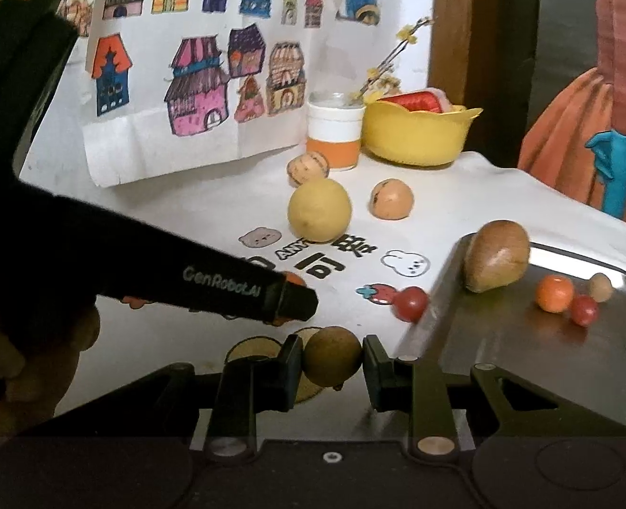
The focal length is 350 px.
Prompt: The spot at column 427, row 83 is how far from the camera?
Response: 24.3 in

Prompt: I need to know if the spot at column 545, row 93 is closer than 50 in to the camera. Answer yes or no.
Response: yes

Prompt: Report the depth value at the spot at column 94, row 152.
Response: 11.4 in

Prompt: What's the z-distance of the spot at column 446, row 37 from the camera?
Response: 21.6 in

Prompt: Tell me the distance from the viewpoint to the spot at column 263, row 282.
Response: 4.7 in

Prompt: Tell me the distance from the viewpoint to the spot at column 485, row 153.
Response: 31.3 in

